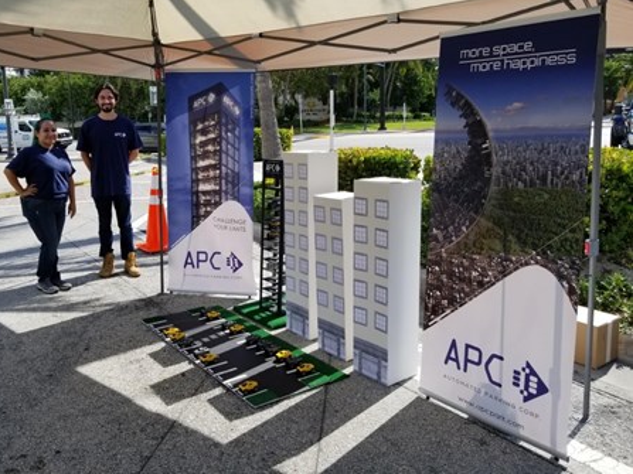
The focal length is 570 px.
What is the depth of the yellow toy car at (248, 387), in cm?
398.6
